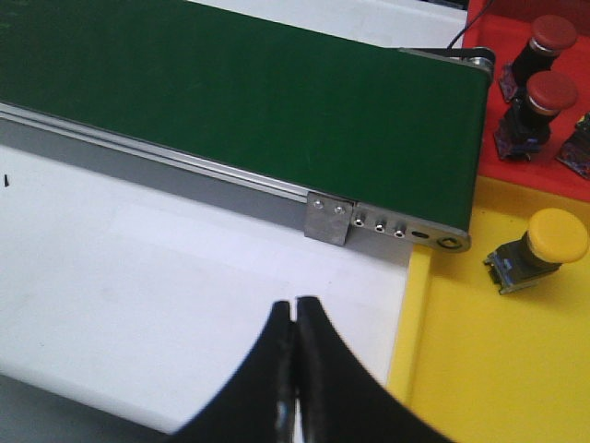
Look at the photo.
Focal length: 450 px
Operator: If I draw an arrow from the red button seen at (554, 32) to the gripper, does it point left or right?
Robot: Left.
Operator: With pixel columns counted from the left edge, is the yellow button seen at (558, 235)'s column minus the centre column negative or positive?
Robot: Positive.
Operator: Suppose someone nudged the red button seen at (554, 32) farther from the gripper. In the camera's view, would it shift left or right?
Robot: Right.
